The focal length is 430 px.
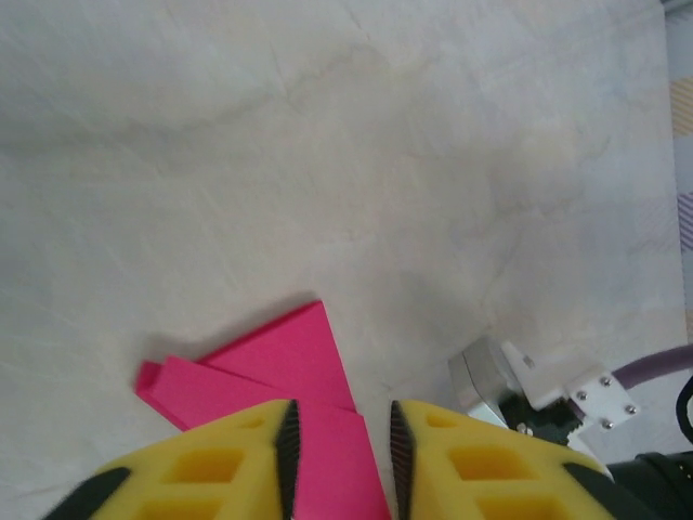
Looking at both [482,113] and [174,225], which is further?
[482,113]

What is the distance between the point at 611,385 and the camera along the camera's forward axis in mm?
151

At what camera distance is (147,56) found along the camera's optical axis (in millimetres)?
155

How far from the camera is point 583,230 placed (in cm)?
38.5

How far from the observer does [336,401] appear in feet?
0.645

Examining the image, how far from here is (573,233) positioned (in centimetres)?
37.1

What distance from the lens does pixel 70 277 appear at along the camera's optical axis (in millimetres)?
136

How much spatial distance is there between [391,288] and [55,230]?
0.498 ft

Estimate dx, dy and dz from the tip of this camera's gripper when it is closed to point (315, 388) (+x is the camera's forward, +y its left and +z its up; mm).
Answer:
(97, 12, -21)

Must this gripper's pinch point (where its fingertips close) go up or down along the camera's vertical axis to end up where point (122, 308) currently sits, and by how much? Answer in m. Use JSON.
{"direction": "up", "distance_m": 0.019}

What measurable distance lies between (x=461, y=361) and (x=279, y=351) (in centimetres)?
8.3

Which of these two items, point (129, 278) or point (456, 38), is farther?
point (456, 38)

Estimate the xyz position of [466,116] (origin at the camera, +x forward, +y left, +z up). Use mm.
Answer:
(280, -83, 96)

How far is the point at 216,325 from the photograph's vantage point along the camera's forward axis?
0.165 meters

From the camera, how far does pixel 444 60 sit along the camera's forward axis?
0.269 meters

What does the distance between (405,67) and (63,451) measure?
0.788 feet

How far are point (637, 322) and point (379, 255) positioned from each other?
0.389 meters

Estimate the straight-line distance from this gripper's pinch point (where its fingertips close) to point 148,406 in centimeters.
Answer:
8.9

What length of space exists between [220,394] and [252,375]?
0.015m

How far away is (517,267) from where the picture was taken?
1.011ft

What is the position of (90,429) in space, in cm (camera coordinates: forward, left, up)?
(13.7, 8.1, -5.5)

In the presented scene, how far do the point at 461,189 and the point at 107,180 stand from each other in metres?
0.203

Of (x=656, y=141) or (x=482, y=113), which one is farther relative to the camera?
(x=656, y=141)

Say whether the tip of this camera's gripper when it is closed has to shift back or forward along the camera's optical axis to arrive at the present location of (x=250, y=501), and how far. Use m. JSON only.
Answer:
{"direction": "back", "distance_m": 0.036}

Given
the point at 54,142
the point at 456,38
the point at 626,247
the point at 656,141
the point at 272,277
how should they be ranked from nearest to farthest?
the point at 54,142 < the point at 272,277 < the point at 456,38 < the point at 626,247 < the point at 656,141

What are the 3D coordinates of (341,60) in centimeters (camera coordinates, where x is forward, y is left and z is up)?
(21.5, -0.1, 10.2)

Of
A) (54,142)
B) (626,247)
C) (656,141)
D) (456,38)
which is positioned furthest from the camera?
(656,141)
